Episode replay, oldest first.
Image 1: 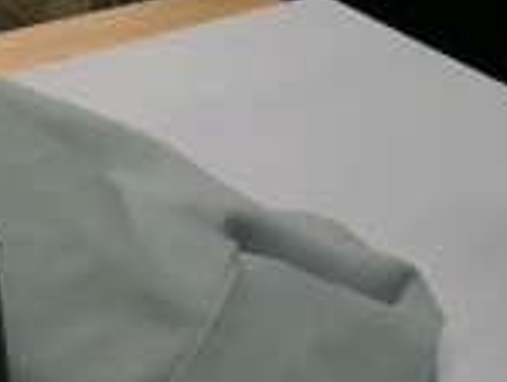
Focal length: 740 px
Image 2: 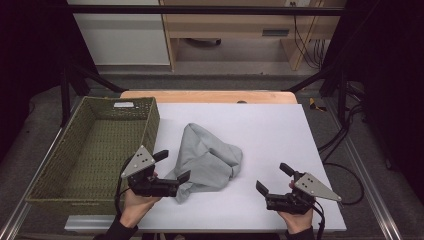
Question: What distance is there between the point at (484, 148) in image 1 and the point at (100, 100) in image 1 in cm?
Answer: 25.5

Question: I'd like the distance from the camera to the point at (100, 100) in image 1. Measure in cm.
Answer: 48.0

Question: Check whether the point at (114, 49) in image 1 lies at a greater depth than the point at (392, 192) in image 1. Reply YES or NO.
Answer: YES

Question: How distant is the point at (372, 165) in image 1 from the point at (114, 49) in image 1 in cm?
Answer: 21.1

